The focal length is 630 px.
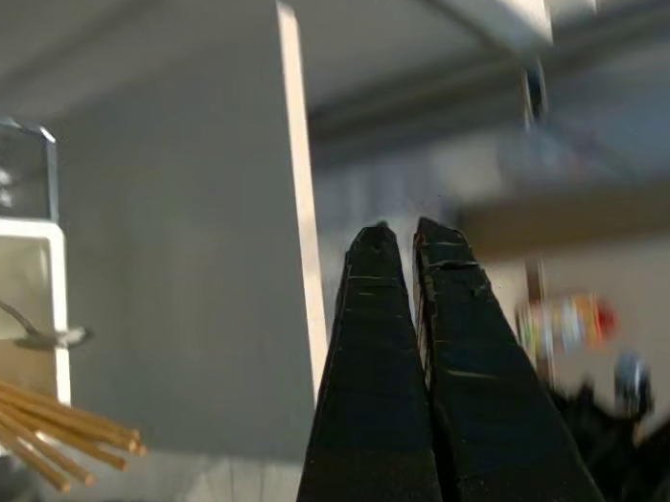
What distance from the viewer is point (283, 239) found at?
377 mm

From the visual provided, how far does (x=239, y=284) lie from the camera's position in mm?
400

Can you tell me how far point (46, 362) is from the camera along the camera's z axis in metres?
0.413

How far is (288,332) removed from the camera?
1.222ft

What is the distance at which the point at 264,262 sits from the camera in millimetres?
386

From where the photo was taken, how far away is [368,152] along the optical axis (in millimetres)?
804

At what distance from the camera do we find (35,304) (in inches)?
16.89

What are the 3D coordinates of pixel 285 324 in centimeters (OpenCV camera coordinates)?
(-3.0, 4.4, 37.5)

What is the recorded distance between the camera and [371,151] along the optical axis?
80.2 cm

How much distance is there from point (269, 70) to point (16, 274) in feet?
0.737

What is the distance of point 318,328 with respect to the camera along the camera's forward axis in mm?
368

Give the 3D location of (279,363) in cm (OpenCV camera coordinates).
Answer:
(-3.4, 6.8, 37.6)

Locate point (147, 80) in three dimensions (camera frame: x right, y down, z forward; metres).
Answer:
(-0.140, -0.127, 0.472)
